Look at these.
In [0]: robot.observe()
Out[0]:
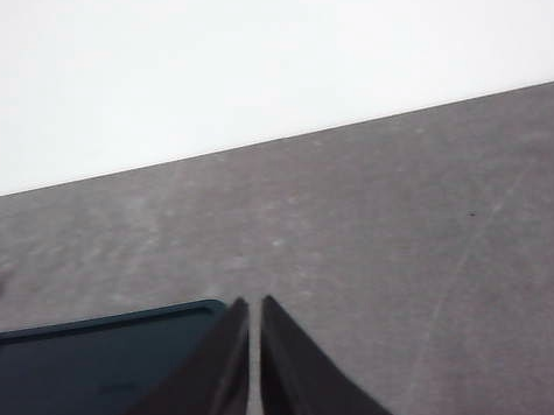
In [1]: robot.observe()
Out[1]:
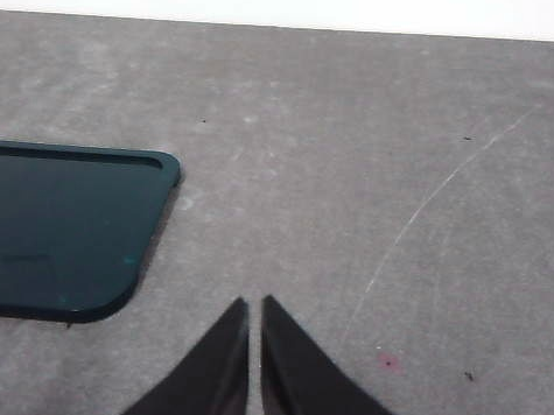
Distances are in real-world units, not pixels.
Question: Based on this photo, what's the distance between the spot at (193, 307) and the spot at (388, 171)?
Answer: about 19.4 cm

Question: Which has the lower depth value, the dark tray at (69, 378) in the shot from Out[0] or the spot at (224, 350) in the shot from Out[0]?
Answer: the spot at (224, 350) in the shot from Out[0]

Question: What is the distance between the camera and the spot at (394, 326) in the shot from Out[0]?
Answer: about 39.8 cm

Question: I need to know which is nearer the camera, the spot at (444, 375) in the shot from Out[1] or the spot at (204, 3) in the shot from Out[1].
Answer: the spot at (444, 375) in the shot from Out[1]

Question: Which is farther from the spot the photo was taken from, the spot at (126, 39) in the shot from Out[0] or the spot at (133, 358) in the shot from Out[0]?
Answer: the spot at (126, 39) in the shot from Out[0]

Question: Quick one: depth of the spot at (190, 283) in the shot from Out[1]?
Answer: about 29.3 cm

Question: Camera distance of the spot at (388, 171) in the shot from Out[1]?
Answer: about 40.2 cm

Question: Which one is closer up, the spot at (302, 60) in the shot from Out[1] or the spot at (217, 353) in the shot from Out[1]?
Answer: the spot at (217, 353) in the shot from Out[1]

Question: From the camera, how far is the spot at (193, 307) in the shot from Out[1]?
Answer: about 27.9 cm

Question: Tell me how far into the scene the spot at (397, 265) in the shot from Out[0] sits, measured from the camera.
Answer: about 45.9 cm

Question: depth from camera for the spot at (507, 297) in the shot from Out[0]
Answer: about 40.0 cm

